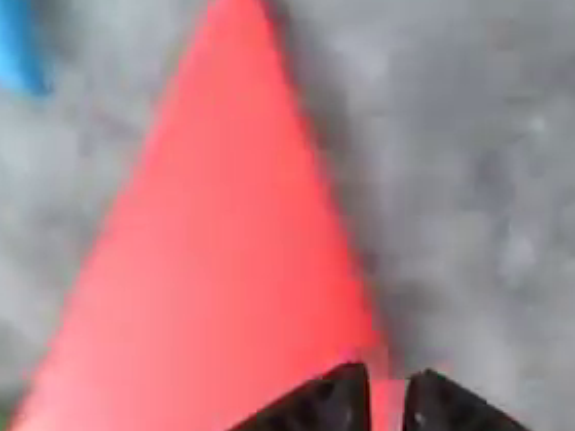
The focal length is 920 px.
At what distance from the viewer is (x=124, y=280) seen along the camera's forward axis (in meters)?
0.140

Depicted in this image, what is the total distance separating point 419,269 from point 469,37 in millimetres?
34

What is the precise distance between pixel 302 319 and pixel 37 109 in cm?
4.7

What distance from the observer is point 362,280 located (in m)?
0.136

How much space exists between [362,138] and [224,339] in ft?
0.120

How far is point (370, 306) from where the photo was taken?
0.450 feet

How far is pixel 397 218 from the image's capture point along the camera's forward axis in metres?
0.132

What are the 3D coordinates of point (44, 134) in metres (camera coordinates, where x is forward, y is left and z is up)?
(0.138, 0.033, 0.011)

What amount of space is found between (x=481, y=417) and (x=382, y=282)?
2.9 centimetres

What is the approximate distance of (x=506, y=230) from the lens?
130 mm

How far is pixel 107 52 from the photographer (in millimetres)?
133

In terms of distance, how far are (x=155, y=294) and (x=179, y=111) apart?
28 millimetres

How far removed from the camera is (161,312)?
141 millimetres

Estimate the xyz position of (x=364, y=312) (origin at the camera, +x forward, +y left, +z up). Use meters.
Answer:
(0.136, -0.011, -0.014)

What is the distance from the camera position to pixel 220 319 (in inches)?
5.48

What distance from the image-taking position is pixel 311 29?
4.99 inches

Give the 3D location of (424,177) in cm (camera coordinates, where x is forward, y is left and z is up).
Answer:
(13.0, -1.9, 0.5)

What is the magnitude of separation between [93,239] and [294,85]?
0.038 metres
